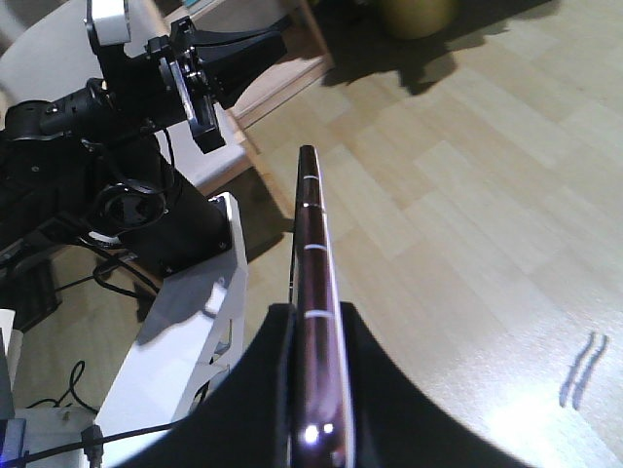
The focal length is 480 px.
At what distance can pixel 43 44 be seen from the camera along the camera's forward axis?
51.18 inches

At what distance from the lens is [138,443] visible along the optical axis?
0.456 meters

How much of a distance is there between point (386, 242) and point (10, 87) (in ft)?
3.654

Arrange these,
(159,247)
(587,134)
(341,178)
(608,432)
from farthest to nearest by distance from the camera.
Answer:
(341,178) > (587,134) > (608,432) > (159,247)

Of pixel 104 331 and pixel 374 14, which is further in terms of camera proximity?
pixel 374 14

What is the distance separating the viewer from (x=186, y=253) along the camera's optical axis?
0.533 metres

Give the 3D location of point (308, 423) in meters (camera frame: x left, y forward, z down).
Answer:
(0.001, 0.082, 0.035)

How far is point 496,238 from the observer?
128.1 cm

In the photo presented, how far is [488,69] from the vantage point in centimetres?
161.8

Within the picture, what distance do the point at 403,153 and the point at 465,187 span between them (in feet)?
0.814

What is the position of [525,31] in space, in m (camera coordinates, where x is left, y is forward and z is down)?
(-0.721, 1.654, -0.631)

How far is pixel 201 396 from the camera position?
43.8cm

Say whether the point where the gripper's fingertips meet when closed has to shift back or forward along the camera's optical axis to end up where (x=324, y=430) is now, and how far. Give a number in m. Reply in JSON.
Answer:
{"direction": "back", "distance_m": 0.036}

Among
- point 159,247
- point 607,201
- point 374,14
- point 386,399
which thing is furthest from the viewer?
point 374,14

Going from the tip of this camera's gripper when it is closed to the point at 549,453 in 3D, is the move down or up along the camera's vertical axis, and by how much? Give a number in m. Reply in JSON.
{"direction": "down", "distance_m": 0.450}

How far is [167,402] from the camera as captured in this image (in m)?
0.494

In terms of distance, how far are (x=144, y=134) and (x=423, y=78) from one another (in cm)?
146.9

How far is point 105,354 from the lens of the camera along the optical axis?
1.615 metres

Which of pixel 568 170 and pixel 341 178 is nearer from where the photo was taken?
pixel 568 170

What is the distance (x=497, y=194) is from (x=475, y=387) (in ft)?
1.744

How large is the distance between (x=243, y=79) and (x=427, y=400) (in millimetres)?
370

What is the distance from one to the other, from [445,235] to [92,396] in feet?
3.938

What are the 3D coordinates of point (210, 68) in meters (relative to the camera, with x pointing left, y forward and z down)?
(0.082, 0.388, -0.119)

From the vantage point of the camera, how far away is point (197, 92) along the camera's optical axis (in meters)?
0.380

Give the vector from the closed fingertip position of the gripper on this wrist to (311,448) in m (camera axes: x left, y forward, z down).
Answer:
(0.000, -0.041, 0.008)

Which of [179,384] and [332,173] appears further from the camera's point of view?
[332,173]

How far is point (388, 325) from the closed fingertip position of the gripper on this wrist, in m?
1.187
